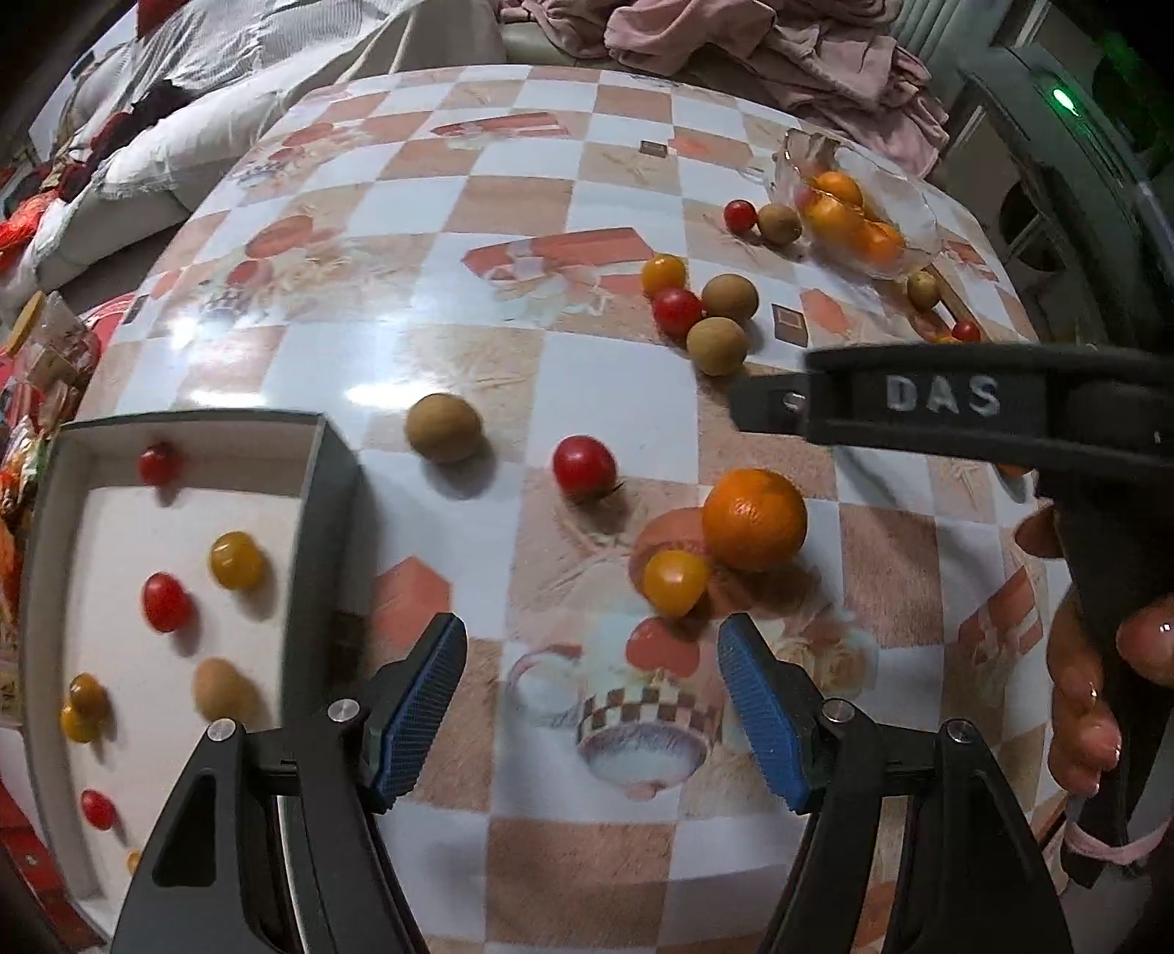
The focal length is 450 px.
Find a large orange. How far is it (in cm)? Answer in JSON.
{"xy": [752, 514], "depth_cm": 13.9}
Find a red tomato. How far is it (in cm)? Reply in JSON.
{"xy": [585, 465], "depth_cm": 14.9}
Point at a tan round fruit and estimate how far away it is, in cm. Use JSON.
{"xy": [442, 428], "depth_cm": 14.5}
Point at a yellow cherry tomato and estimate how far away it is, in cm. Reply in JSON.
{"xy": [674, 577], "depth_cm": 14.3}
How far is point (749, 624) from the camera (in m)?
0.107
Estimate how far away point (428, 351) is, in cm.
17.8
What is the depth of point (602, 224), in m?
0.214
